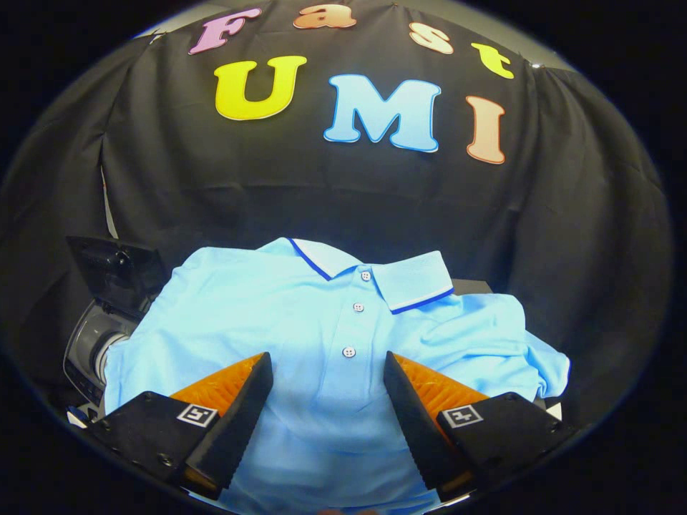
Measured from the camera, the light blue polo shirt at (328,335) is 6.5 in away.
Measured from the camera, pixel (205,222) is 29.9 in away.
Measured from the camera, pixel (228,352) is 5.4 in away.
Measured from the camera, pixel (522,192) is 27.3 in away.
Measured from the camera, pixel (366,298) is 8.1 in away.
